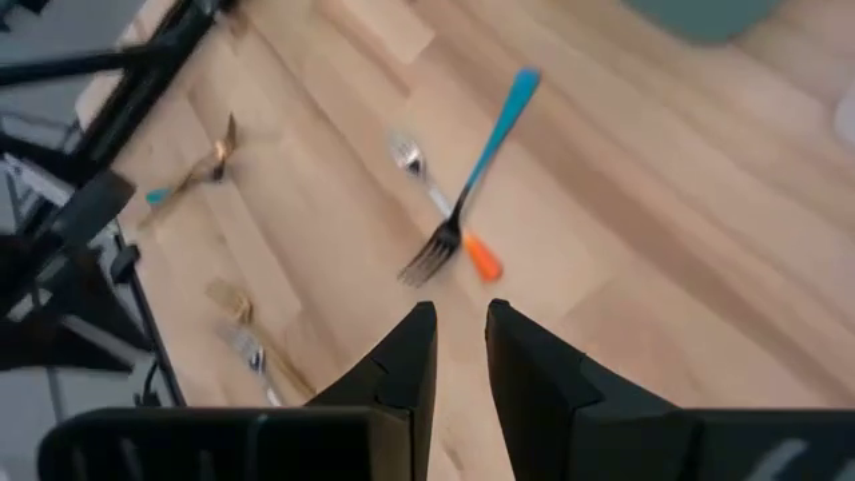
The lateral shift required before the jaws line up with the orange-handled fork @ [405, 151] is 1.1 in left.
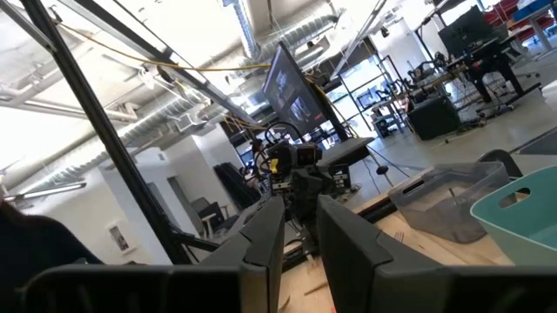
The lateral shift required before the jaws line up with the teal bin @ [519, 223] is 12.9 in right.
